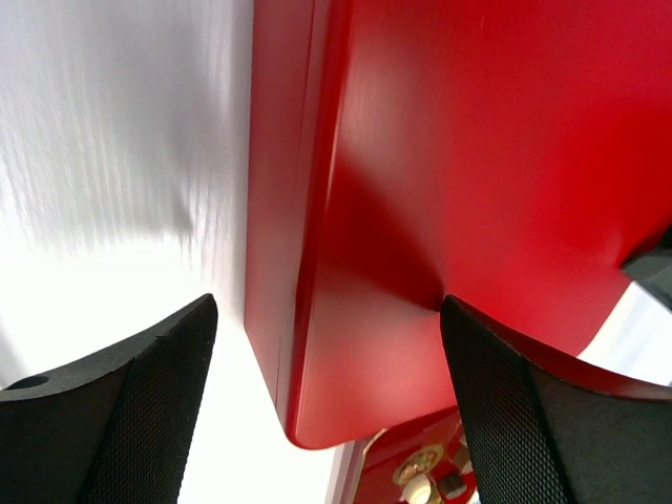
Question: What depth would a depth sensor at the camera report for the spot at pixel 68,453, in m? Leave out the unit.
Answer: 0.065

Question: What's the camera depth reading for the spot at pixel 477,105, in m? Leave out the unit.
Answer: 0.109

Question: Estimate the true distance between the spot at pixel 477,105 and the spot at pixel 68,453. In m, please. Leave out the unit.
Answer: 0.116

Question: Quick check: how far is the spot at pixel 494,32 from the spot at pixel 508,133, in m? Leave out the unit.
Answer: 0.030

